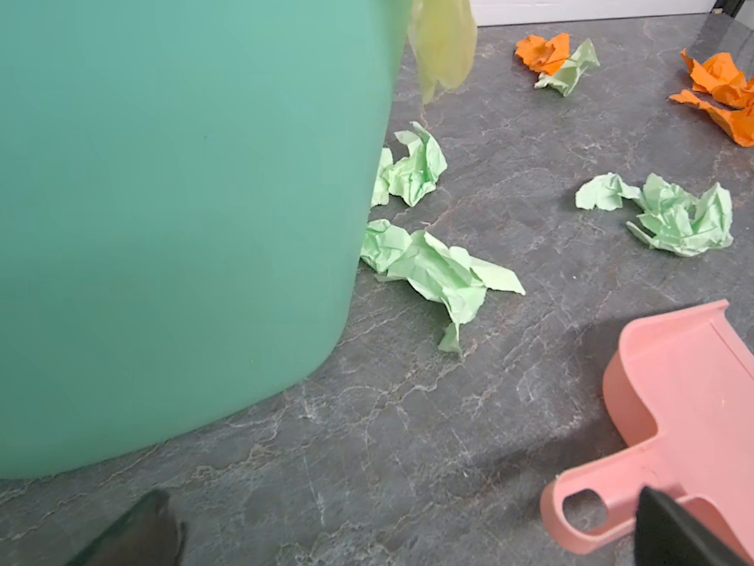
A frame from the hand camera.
> Side offset from my fingertips to the pink dustpan located at (721, 442)? Use a full sentence.
Compared with the fingertips, the pink dustpan located at (721, 442) sits off to the side by 6.8 inches right.
> Compute the distance along the gripper's forward axis from the finger tips to the pink dustpan located at (721, 442). Use a full sentence.
To be level with the pink dustpan located at (721, 442), the gripper must still advance 5.0 inches.
